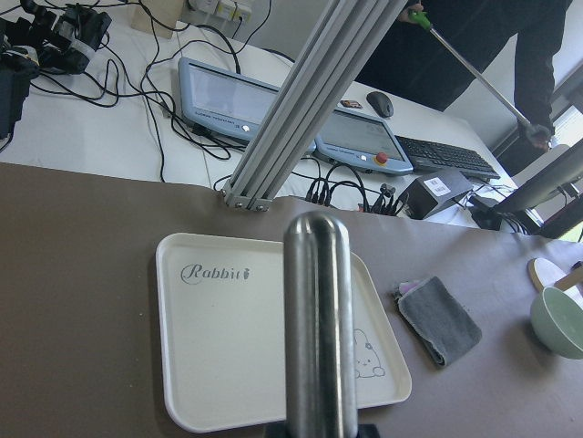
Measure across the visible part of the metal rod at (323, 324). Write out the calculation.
True size ≈ 1.9 cm
Opposite edges: (285, 325), (352, 324)
Apparent size = √((352 - 285)² + (325 - 324)²) = 67 px
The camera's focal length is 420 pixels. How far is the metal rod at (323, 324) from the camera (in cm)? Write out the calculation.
Depth = focal length · true size / apparent size = 420 · 1.9 / 67 = 11.9 cm
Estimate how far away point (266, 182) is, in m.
0.60
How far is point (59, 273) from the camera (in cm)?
47.3
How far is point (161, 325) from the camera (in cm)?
46.1
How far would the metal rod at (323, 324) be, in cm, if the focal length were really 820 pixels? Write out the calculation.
Depth = focal length · true size / apparent size = 820 · 1.9 / 67 = 23.3 cm
